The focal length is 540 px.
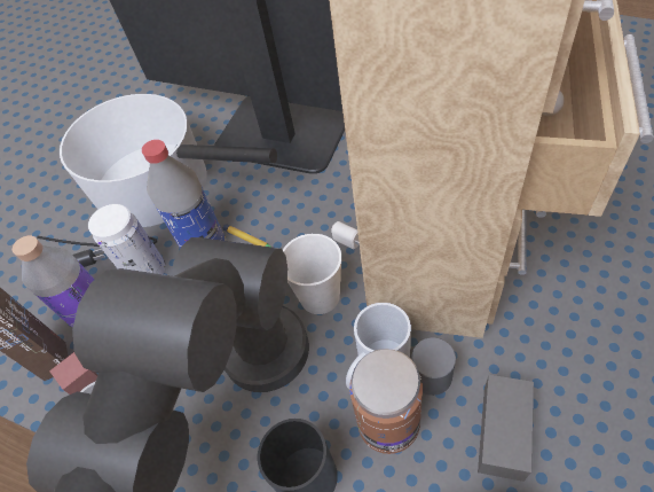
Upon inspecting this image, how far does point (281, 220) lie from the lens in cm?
88.9

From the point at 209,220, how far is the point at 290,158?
0.737ft

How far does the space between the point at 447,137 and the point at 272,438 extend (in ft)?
1.216

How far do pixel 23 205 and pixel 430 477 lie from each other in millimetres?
813

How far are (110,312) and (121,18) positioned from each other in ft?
2.180

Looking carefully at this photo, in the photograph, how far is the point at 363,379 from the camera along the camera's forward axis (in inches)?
22.15

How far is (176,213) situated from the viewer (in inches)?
29.55

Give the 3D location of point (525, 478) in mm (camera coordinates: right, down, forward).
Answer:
(229, 269, 603)

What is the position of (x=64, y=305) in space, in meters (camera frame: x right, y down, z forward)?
(-0.350, 0.080, 0.749)

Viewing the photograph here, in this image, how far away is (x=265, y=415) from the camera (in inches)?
27.64

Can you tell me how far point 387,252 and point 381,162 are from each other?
14.5 centimetres

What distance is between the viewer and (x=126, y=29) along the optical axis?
0.933 m

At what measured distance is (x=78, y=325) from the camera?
440 mm

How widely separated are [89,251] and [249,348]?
0.361m

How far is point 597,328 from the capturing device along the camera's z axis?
711mm

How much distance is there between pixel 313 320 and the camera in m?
0.774

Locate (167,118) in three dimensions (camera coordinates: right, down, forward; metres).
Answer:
(-0.276, -0.222, 0.965)

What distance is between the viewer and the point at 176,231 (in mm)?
784
